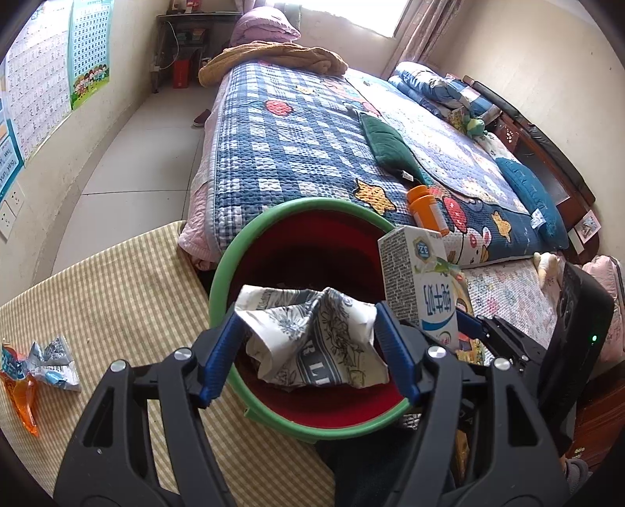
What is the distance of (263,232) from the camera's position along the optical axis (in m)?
0.208

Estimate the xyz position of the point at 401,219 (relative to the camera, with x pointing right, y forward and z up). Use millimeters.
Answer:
(174, 438, 48)

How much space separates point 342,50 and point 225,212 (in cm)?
254.3

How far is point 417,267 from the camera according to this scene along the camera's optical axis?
0.555 feet

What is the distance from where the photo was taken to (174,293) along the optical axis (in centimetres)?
26.4

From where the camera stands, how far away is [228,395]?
0.707ft

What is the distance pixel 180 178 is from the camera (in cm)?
95.7

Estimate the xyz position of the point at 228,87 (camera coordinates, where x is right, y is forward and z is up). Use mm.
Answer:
(-287, 674, 551)

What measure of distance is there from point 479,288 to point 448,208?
9.19 inches

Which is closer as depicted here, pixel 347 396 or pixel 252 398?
pixel 252 398

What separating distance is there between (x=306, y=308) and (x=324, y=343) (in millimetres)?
20

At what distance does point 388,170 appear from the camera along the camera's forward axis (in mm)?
529

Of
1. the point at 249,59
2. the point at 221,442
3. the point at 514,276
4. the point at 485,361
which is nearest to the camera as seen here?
the point at 221,442

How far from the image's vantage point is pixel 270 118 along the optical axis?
49.8 cm

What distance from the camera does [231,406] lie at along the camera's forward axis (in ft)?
0.685

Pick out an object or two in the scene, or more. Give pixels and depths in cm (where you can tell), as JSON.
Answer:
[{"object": "tabletop", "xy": [117, 285], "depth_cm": 23.9}, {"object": "orange wrapper", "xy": [24, 402]}, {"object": "crumpled cup", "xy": [313, 335], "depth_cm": 10.9}, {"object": "bucket", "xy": [231, 265], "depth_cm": 18.3}]

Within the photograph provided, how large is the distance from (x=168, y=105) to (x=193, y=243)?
1711 mm

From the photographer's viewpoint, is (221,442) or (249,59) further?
(249,59)
